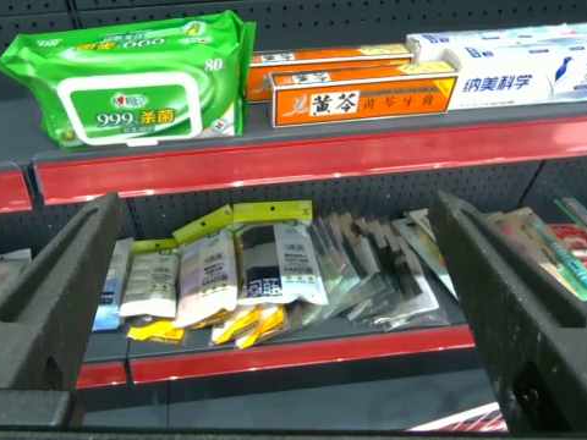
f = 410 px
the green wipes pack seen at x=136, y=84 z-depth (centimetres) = 33.5
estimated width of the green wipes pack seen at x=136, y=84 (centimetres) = 10.6
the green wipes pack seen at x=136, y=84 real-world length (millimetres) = 183
